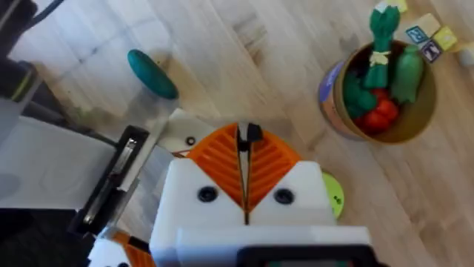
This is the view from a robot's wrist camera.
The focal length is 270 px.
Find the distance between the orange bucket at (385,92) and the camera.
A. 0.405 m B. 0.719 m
A.
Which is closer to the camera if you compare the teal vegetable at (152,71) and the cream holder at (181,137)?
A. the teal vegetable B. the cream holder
B.
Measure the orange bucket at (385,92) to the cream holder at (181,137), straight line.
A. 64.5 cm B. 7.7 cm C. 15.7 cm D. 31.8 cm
D.
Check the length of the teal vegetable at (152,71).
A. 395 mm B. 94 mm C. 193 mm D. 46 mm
B.
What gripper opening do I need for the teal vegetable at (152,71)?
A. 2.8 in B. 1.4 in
B.
